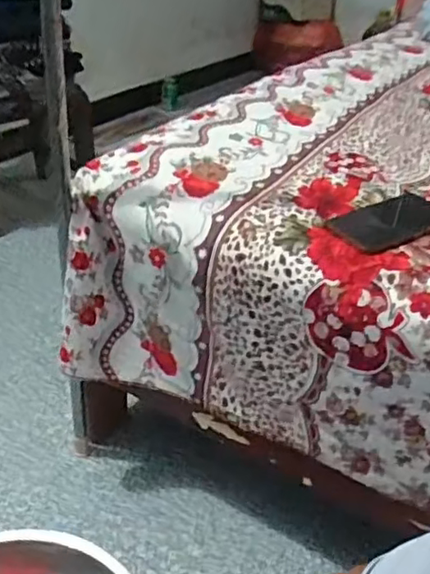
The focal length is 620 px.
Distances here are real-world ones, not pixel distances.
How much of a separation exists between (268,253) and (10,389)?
69.3 centimetres

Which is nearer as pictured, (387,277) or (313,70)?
(387,277)

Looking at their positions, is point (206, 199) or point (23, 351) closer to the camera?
point (206, 199)

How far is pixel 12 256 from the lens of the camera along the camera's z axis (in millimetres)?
1588

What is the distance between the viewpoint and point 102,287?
863 mm

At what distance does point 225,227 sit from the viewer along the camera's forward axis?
2.552 feet

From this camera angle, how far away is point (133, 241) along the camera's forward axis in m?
0.806

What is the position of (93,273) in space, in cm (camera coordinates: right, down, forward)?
(-16.6, -1.7, 85.1)

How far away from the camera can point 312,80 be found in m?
1.213

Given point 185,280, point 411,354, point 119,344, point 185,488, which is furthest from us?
point 185,488

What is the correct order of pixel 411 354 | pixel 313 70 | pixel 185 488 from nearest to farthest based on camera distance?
1. pixel 411 354
2. pixel 185 488
3. pixel 313 70

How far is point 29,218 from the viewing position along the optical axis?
6.032 ft

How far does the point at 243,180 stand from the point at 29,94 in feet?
2.996

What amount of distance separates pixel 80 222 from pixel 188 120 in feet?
0.900

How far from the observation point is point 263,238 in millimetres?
747

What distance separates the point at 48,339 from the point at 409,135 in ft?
2.730

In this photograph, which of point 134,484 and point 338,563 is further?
point 134,484

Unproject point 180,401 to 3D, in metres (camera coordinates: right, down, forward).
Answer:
(-0.052, 0.170, 0.908)

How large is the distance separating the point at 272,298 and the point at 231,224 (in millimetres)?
111

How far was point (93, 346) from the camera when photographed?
885 mm

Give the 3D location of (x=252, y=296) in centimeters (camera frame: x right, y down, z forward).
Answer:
(4.5, 1.2, 74.6)

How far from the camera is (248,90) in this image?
1.112 meters

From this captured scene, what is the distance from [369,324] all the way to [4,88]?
3.792 feet
